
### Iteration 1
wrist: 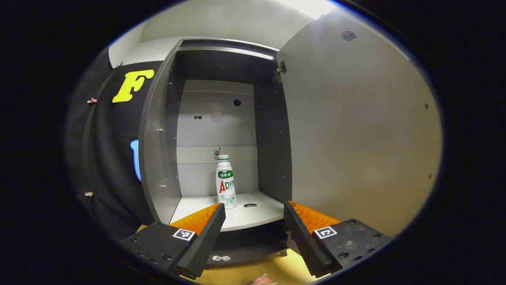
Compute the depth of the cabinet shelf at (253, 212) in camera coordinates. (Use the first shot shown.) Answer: 0.351 metres.

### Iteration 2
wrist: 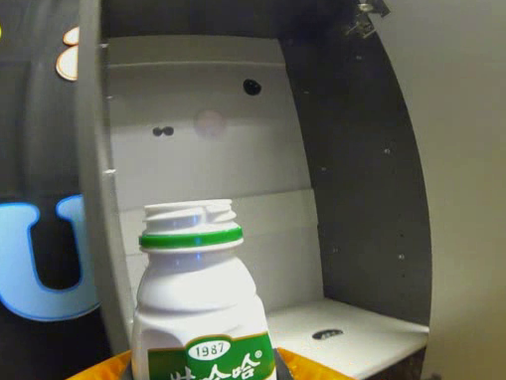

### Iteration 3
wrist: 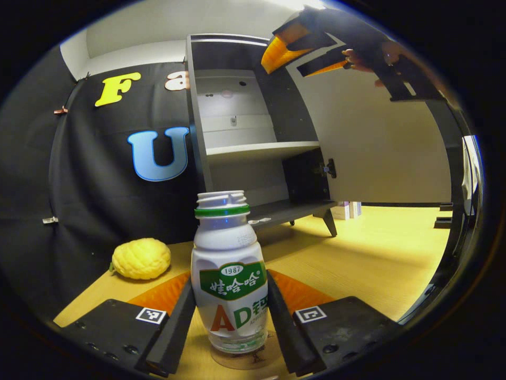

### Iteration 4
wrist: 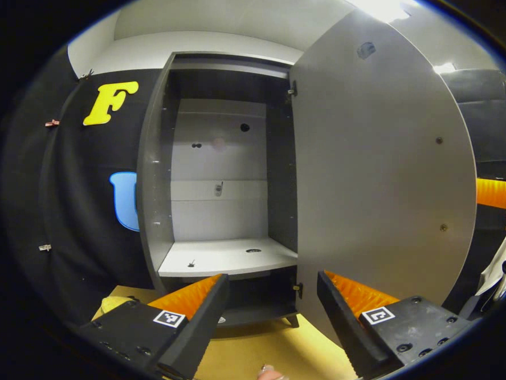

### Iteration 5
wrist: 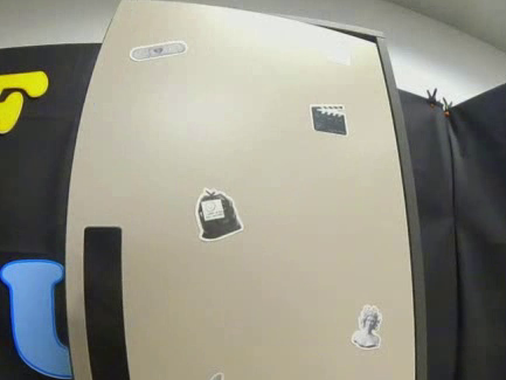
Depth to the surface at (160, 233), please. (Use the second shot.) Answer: 0.108 metres.
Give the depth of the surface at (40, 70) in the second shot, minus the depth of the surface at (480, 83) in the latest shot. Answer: -1.381 metres.
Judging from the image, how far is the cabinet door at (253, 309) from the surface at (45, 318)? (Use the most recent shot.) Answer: 0.653 metres.
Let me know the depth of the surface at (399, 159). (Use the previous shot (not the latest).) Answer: 0.172 metres.
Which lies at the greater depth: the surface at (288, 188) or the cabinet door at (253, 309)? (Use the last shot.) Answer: The surface at (288, 188).
